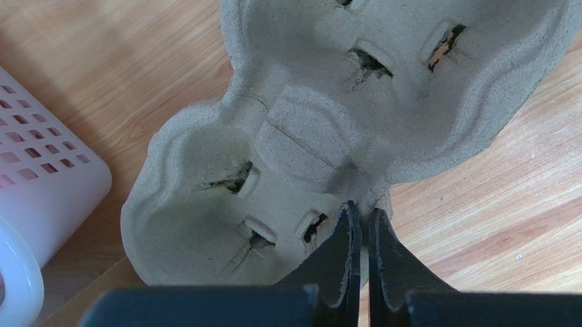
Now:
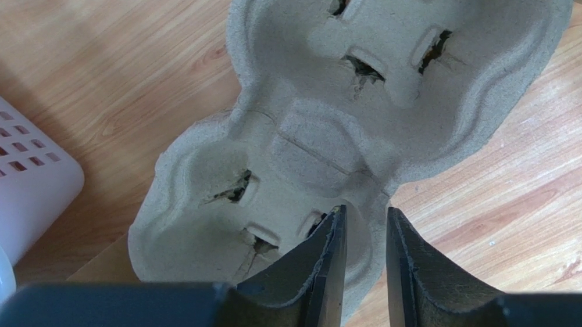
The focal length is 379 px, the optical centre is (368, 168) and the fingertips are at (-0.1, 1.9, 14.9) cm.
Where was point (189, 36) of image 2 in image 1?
[216, 41]
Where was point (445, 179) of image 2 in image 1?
[472, 190]
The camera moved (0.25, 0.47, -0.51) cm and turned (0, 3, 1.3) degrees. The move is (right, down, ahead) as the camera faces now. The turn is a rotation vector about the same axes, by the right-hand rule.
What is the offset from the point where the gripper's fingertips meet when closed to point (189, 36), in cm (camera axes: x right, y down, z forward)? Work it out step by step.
In image 1: (216, 41)
Lens distortion: small
Without the rotation = (216, 41) rotated by (0, -3, -1.3) degrees = (190, 42)
Shift in y = 42 - 36 = 6 px, too small to triangulate
Estimated depth ~ 21.1 cm
Right of the camera = (x - centre x) * depth / focal length = (189 - 368) * 21.1 / 379 = -10.0 cm
Down from the camera = (y - centre y) * depth / focal length = (36 - 168) * 21.1 / 379 = -7.3 cm
Offset = (right, down, depth) - fingertips = (-10.0, -7.3, 21.1) - (-0.1, 1.9, 14.9) = (-9.9, -9.2, 6.2) cm
Is that point where the fingertips would close? no
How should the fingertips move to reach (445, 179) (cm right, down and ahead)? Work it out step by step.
In image 1: (472, 190)
Lens distortion: small
Without the rotation = (472, 190) rotated by (0, -3, -1.3) degrees = (451, 188)
Shift in y = 188 - 179 = 9 px, too small to triangulate
Estimated depth ~ 23.6 cm
Right of the camera = (x - centre x) * depth / focal length = (445 - 368) * 23.6 / 379 = 4.8 cm
Down from the camera = (y - centre y) * depth / focal length = (179 - 168) * 23.6 / 379 = 0.7 cm
Offset = (right, down, depth) - fingertips = (4.8, 0.7, 23.6) - (-0.1, 1.9, 14.9) = (4.9, -1.2, 8.7) cm
Is that point where the fingertips would close? no
